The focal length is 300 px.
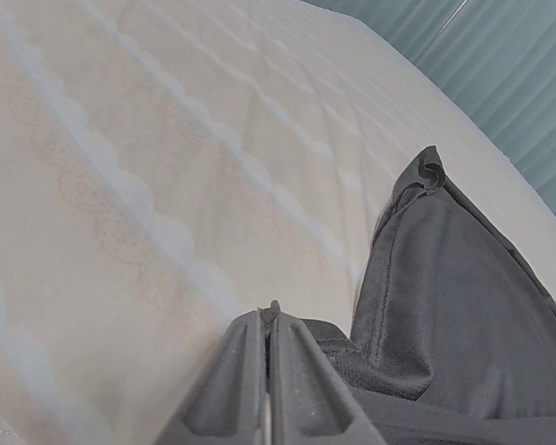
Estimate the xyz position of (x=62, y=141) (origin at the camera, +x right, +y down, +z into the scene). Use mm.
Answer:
(-105, -35, 121)

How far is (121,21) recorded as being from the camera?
19.1cm

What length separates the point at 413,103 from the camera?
0.570m

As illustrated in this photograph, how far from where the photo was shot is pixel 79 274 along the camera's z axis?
0.337ft

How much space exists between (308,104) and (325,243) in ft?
0.519

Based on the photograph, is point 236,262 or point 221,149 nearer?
point 236,262

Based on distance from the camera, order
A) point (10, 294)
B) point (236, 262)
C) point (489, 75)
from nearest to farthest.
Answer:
1. point (10, 294)
2. point (236, 262)
3. point (489, 75)

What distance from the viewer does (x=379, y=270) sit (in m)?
0.186

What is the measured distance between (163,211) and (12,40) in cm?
15.4

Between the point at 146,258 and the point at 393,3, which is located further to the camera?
the point at 393,3

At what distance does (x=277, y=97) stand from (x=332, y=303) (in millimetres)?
180

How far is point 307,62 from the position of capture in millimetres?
357

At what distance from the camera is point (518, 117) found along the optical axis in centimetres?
123.6

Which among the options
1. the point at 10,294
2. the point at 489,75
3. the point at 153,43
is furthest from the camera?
the point at 489,75

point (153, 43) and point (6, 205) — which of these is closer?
point (6, 205)

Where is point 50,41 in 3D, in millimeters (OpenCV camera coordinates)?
(-151, -112, 142)

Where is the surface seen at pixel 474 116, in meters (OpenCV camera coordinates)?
(1.048, -0.521, 1.348)

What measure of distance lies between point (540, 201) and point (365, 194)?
1.241 meters

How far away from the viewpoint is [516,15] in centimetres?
99.0

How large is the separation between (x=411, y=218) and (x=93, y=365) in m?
0.229

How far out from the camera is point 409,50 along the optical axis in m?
1.343

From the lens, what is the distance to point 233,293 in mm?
135

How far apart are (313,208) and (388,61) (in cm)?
79.6
